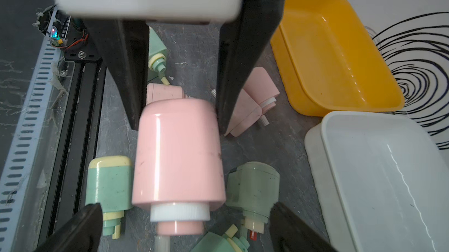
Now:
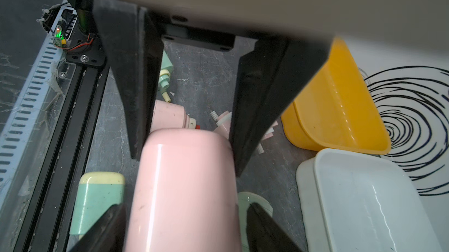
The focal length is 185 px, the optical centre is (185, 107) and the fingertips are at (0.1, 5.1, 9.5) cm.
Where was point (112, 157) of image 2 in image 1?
[119, 145]
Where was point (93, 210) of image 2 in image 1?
[104, 191]
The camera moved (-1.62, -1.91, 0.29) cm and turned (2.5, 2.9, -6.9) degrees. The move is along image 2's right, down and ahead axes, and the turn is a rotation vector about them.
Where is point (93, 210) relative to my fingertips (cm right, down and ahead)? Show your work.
Match in image 1: (104, 191)
Lens distortion: small
Corrected for the turn = (104, 191) rotated by (-2.5, -2.9, 6.9) degrees = (80, 192)
Shift in y = 192 - 210 = -18 px
Pixels from centre = 192 - 107 = 85 px
Depth = (focal length * move down - pixels from centre * move ahead) / shift = (185 * (-1.91) - 85 * 0.29) / (-18) = (-353.35 - 24.65) / (-18) = -378 / (-18) = 21.0 cm
Right of the camera ≈ -10.5 cm
Down from the camera ≈ 11.0 cm
Offset = (right, down, depth) - fingertips = (-10.5, 11.0, 21.0) - (0.1, 5.1, 9.5) = (-10.6, 5.9, 11.5) cm
Would closing now pinch that exact spot? no
